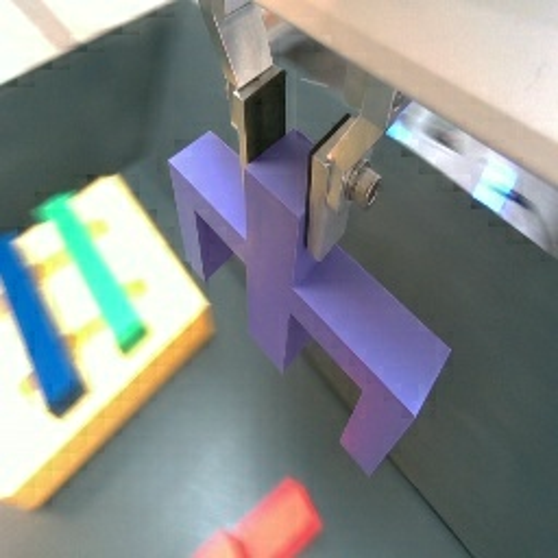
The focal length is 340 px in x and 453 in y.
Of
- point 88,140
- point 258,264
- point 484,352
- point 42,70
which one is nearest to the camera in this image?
point 258,264

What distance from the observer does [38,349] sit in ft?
1.12

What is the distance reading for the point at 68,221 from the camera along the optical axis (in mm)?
419

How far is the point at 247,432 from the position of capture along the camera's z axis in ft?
1.26

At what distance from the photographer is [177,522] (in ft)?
1.13

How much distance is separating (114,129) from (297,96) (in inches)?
12.50

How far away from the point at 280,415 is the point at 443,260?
0.21 metres

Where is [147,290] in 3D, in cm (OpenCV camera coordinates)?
(-15.0, 1.1, 40.5)

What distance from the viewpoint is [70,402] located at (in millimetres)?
336

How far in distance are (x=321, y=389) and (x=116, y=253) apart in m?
0.29

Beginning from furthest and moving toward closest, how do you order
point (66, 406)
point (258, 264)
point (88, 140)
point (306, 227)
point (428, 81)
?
point (88, 140) > point (66, 406) > point (258, 264) > point (306, 227) > point (428, 81)

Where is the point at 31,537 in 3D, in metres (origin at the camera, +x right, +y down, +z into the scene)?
(-0.243, 0.196, 0.340)

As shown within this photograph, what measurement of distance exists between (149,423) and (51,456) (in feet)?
0.32

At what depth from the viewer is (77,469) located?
36.7cm

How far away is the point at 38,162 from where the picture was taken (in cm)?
49.1

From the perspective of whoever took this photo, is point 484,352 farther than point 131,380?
No

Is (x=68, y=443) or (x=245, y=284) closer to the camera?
(x=68, y=443)

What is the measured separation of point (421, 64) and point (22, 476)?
40.1 centimetres

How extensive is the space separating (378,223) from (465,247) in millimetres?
84

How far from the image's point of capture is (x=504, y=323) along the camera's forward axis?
300 mm

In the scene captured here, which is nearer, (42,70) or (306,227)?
(306,227)

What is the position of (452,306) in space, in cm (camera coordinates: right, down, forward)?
(17.2, 2.0, 32.3)

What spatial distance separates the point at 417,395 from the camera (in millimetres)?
137
